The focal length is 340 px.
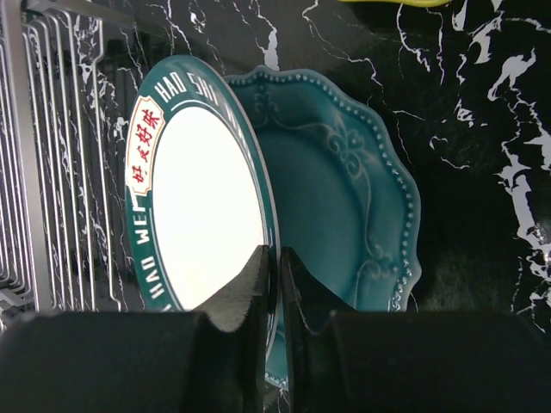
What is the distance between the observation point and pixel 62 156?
41.7 centimetres

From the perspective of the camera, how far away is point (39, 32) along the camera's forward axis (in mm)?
410

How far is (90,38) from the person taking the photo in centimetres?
34.5

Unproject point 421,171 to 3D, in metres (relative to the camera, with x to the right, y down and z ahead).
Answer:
(0.075, -0.020, 0.177)

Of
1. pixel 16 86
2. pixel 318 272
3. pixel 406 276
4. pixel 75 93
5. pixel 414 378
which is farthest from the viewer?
pixel 75 93

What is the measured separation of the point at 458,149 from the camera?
16.6 cm

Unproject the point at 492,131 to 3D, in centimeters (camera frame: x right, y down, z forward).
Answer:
(10.0, -3.7, 15.7)

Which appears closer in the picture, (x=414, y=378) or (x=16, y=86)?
(x=414, y=378)

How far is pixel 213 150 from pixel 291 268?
96 millimetres

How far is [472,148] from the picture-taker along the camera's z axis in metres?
0.16

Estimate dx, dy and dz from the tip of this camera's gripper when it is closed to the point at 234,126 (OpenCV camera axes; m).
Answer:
(-0.019, -0.058, 0.007)

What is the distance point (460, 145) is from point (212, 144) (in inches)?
5.00

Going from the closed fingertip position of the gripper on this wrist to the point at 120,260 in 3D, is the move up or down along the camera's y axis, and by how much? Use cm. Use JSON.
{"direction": "down", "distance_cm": 3.5}

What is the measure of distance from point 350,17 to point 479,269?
15.2cm

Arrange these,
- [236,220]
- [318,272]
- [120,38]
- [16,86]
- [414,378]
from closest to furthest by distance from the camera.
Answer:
[414,378]
[236,220]
[318,272]
[16,86]
[120,38]

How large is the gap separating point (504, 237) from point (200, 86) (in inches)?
6.44

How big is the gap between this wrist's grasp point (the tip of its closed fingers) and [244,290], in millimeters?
56

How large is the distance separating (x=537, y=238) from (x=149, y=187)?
8.97 inches

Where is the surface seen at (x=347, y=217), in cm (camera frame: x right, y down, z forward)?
(4.0, 0.4, 19.6)

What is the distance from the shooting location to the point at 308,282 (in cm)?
10.0

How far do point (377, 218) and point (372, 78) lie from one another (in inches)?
3.04

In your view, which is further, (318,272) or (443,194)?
(318,272)

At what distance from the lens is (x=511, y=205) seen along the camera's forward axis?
15.6 cm

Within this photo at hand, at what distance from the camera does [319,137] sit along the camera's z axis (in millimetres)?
194

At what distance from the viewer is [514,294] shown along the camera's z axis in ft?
0.53

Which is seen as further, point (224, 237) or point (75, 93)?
point (75, 93)

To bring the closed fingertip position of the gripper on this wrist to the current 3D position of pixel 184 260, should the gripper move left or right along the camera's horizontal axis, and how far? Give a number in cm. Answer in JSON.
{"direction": "left", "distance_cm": 6.2}
